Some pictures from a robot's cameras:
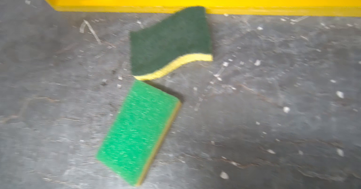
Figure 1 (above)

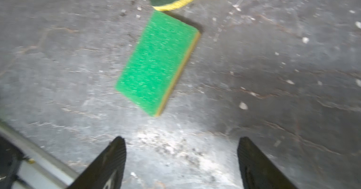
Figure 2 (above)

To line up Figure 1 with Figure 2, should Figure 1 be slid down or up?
Up.
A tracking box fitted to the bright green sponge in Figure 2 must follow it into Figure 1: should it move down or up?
Down.
